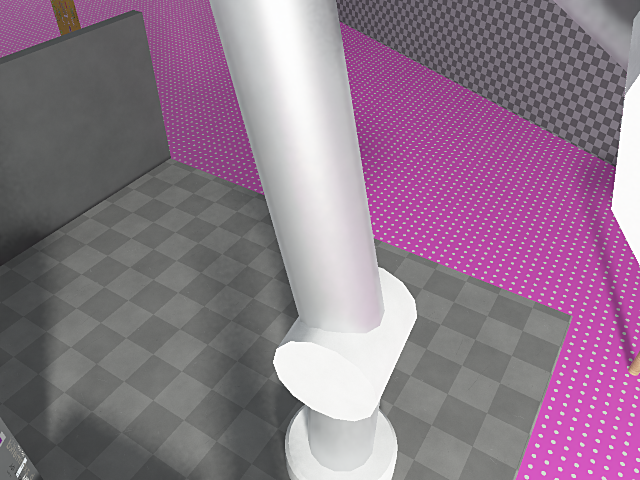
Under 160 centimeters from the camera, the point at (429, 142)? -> no
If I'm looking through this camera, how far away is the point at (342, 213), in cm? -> 33.7
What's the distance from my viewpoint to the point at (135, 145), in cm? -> 94.2
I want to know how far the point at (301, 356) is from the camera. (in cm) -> 40.1
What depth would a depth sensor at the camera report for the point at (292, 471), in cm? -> 52.7
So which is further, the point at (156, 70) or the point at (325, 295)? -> point at (156, 70)
